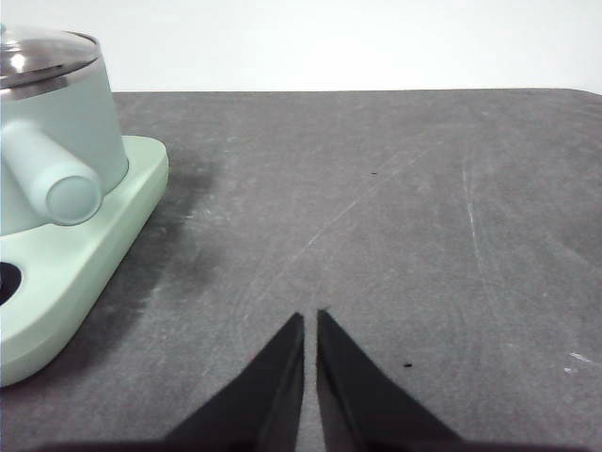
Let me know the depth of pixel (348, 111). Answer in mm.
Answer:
613 mm.
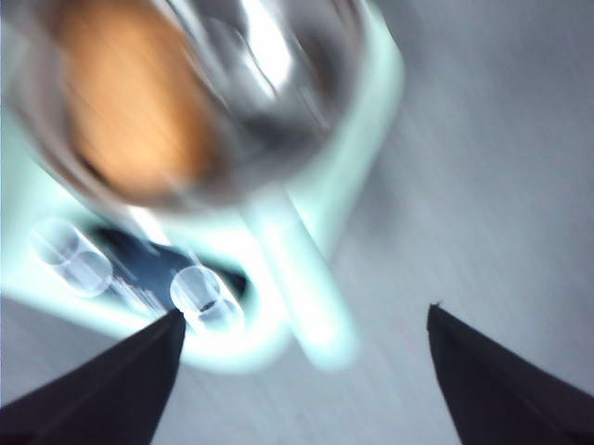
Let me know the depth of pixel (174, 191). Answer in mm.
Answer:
191 mm.
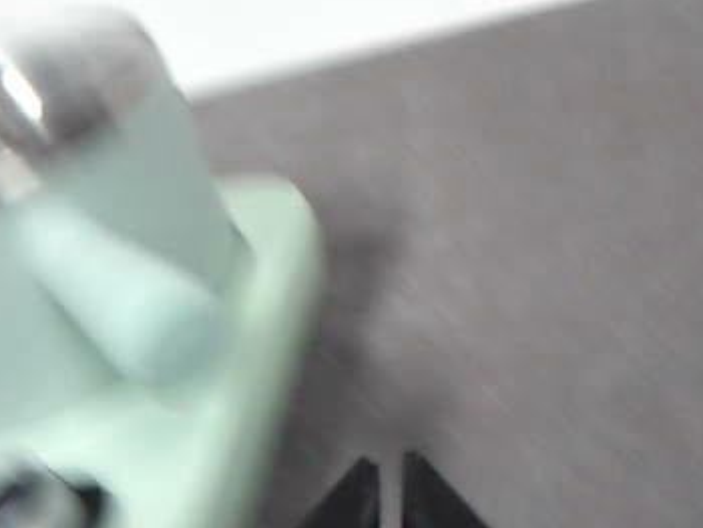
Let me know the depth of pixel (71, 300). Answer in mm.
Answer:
263 mm.
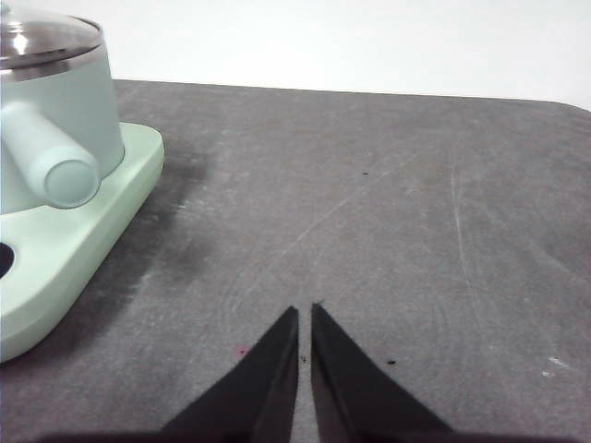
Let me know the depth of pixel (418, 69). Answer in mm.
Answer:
673 mm.
